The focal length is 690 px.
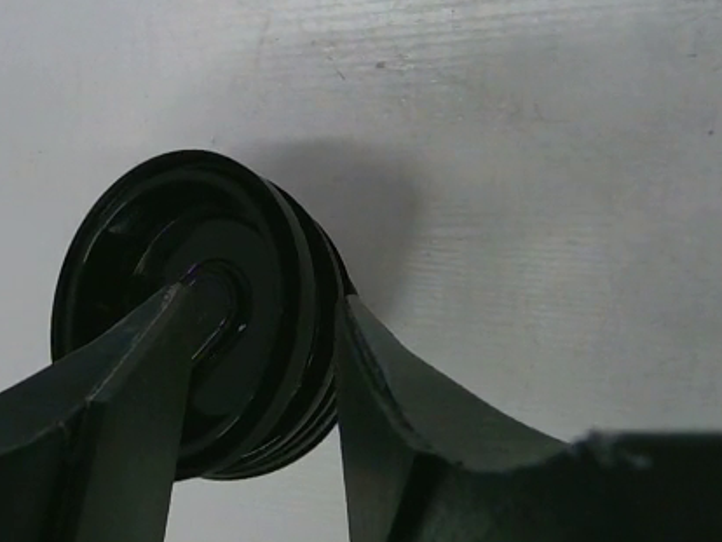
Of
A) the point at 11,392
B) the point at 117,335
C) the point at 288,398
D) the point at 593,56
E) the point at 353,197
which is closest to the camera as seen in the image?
the point at 11,392

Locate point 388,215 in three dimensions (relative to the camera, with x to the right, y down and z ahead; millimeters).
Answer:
(10, -22, 274)

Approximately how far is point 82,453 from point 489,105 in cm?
21.1

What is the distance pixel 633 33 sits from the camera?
235 millimetres

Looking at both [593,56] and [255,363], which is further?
[593,56]

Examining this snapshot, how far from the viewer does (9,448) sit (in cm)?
6.2

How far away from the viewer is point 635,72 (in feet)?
0.785

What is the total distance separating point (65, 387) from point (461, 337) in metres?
0.212

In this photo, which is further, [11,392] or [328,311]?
[328,311]

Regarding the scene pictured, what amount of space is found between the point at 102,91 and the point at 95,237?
111 mm

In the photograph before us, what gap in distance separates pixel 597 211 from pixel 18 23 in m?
0.252

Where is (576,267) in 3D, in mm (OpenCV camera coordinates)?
(79, -2, 265)

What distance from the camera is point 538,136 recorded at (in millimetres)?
253

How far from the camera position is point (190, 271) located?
20.9 centimetres

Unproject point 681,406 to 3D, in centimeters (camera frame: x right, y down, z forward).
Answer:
(11.9, 5.0, 27.4)

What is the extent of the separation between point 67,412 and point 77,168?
24.6cm

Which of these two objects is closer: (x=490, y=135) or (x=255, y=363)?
(x=255, y=363)

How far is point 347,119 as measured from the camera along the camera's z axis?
0.869 ft

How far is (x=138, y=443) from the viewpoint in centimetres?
9.9

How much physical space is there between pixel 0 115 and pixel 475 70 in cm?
21.4

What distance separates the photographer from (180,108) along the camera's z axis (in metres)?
0.278

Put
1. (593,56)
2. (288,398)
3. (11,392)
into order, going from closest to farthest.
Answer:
(11,392) → (288,398) → (593,56)

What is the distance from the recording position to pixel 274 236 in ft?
0.592
